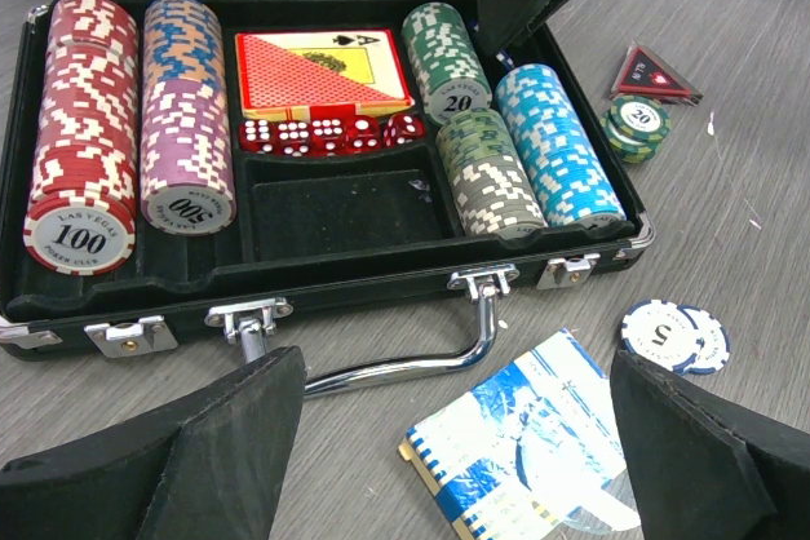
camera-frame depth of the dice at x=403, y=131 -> about 0.306 metres
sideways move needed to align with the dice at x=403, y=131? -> 0.031 metres left
